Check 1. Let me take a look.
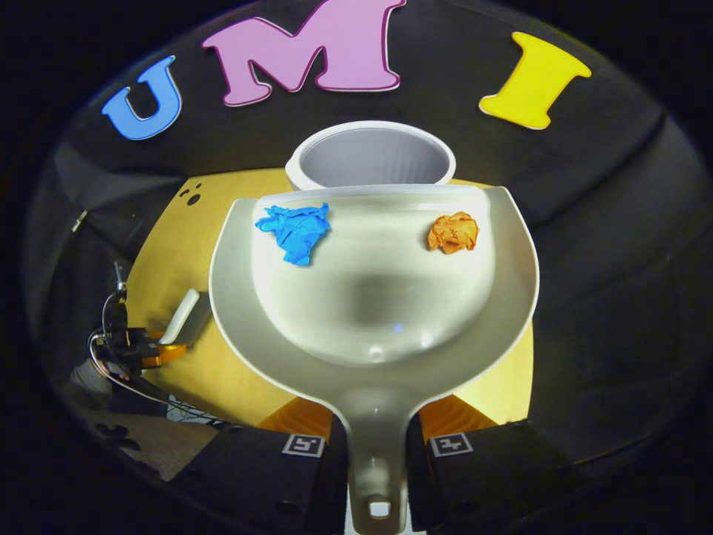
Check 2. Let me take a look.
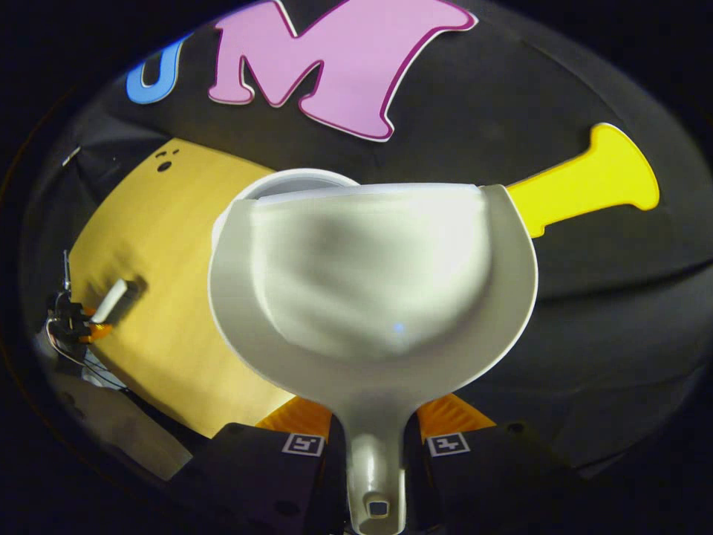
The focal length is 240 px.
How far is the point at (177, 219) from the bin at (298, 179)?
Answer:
39.6 cm
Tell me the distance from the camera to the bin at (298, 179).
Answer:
33.9 cm
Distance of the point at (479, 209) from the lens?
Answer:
15.0 cm
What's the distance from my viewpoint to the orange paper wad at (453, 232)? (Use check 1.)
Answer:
14.8 cm
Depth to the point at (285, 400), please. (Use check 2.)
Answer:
40.2 cm
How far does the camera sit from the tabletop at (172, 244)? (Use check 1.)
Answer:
55.1 cm
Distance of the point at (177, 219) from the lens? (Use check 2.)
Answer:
47.3 cm
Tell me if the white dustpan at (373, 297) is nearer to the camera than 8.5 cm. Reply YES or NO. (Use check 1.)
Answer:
NO
